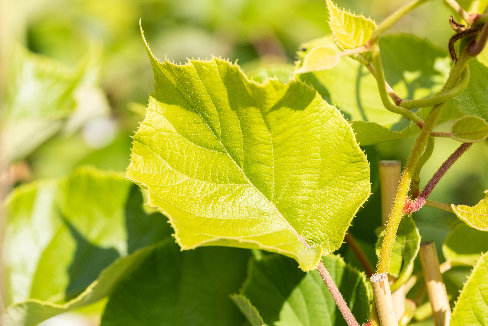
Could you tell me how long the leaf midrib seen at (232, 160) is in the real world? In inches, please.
4.3 inches.
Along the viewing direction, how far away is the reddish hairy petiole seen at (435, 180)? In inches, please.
11.7 inches.
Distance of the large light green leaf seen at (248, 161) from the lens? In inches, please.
12.2 inches.
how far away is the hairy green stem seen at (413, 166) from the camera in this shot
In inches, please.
11.3 inches.
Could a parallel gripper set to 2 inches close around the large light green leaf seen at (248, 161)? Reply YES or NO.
NO.
